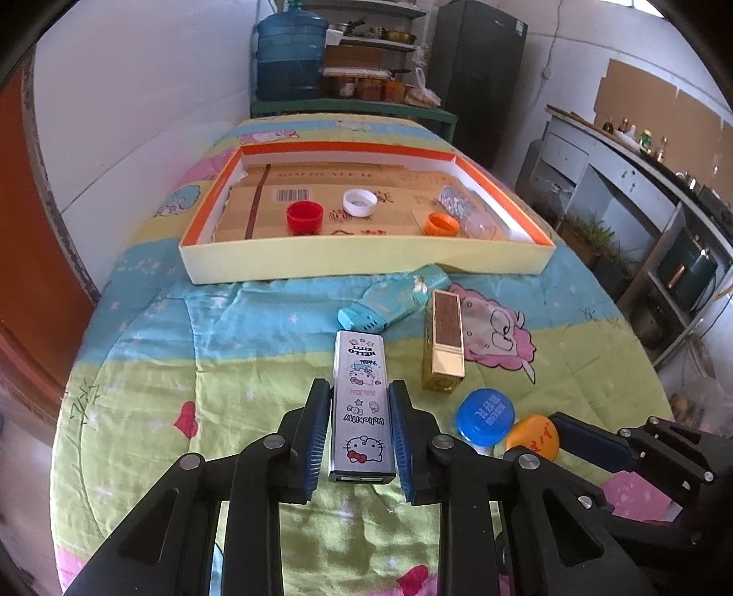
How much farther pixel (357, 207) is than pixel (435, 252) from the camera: five centimetres.
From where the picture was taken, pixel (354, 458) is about ten centimetres away.
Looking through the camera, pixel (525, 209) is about thirty-four centimetres away.
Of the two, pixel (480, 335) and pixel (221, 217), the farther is pixel (221, 217).
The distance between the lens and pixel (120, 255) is nineteen centimetres.
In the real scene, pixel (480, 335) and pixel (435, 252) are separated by seven centimetres, point to point.
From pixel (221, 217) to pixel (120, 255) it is eleven centimetres.
